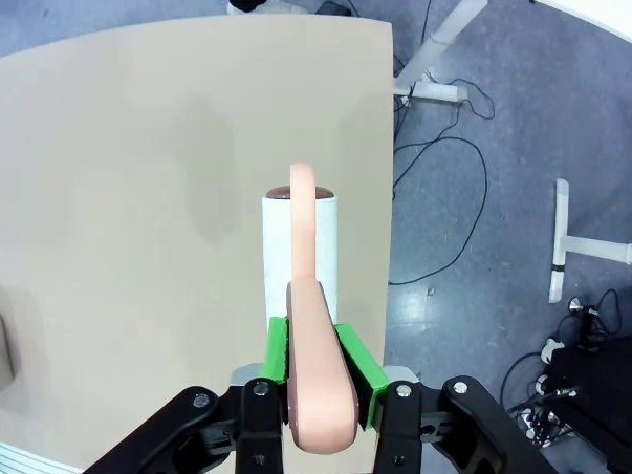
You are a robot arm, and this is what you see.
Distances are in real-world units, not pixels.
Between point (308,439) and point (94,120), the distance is 43.7 cm.
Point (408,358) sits 140.5 cm from the camera.
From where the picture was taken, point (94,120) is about 38.6 cm away.
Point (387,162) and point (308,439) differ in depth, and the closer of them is point (308,439).
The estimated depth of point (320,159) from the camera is 40.1 cm.
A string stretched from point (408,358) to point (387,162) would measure 117.5 cm.
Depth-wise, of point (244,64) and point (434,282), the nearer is point (244,64).
